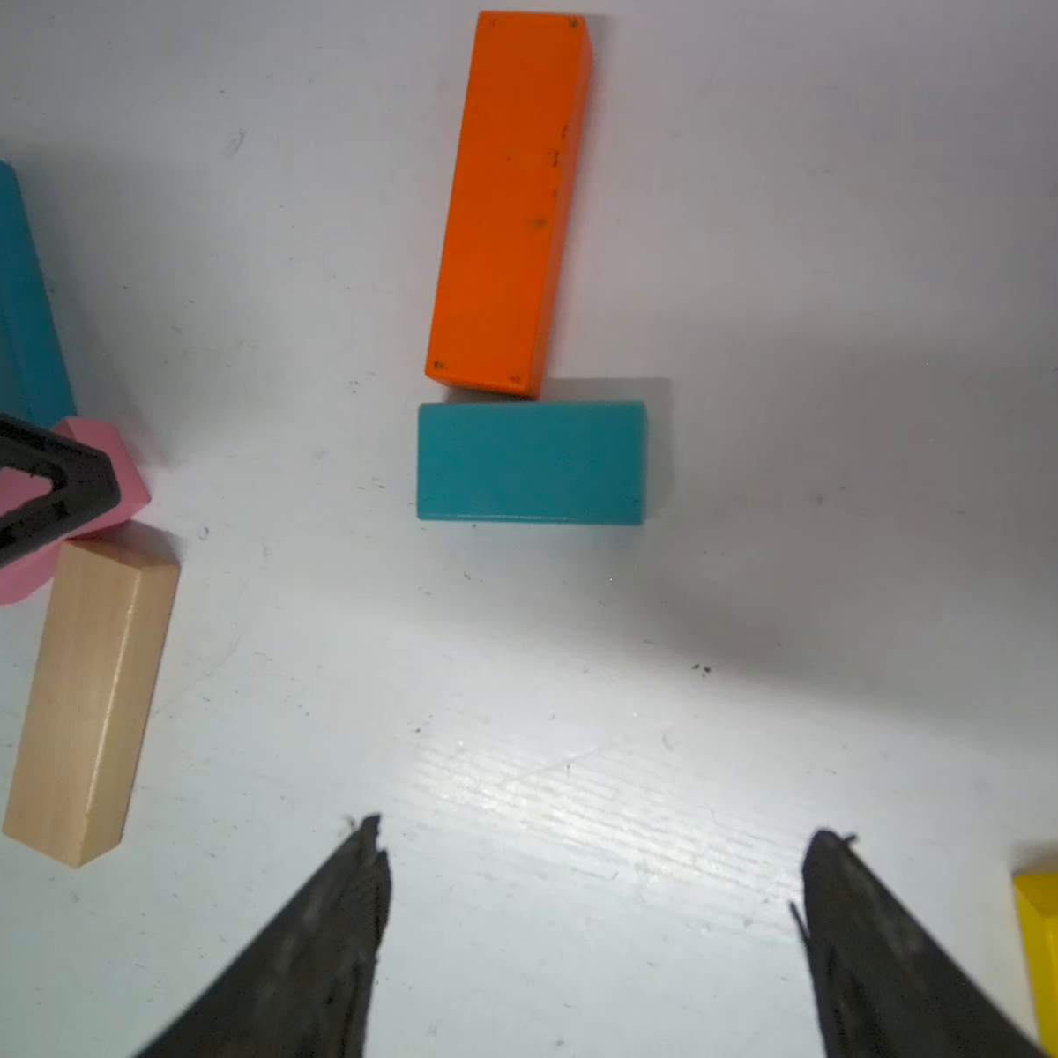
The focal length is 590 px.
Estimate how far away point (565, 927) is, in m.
0.165
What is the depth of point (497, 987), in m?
0.169
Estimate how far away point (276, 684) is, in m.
0.176
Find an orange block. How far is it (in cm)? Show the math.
Position in the image: (532, 56)
Edges: (452, 191), (568, 208)
Span in the image = √((568 - 452)² + (208 - 191)²) = 117 px
True span ≈ 3.0 cm
Depth = focal length · true span / span in the image = 590 · 3.0 / 117 = 15.1 cm
